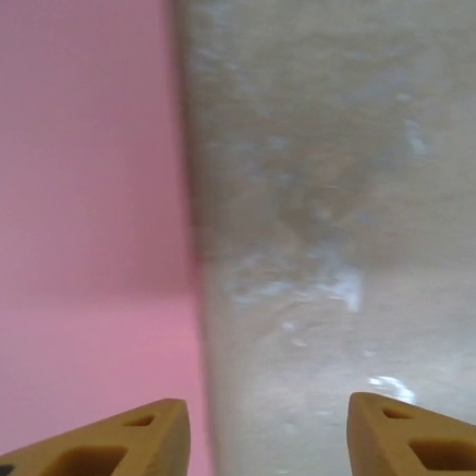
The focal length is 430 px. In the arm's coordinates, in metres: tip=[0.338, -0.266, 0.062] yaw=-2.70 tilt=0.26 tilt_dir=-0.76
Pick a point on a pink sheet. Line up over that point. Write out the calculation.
Pink sheet: pixel (59, 304)
Where the gripper would land: (277, 337)
Gap right in the picture ~ -0.074 m
Gap up in the picture ~ 0.008 m
Picture right, in the arm's axes = (cos(yaw), sin(yaw)) = (cos(-2.70), sin(-2.70)) = (-0.904, -0.427)
Picture up, in the arm's axes = (-sin(yaw), cos(yaw)) = (0.427, -0.904)
Move = gap right * picture right + gap up * picture up = -0.074 * (-0.904, -0.427) + 0.008 * (0.427, -0.904) = (0.070, 0.024) m
Goal = tip + move = (0.338, -0.266) + (0.070, 0.024) = (0.408, -0.242) m
Distance to move = sqrt(0.070**2 + 0.024**2) = 0.074 m
Lined up already (within 0.02 m)? 0.074 >= 0.02, so no
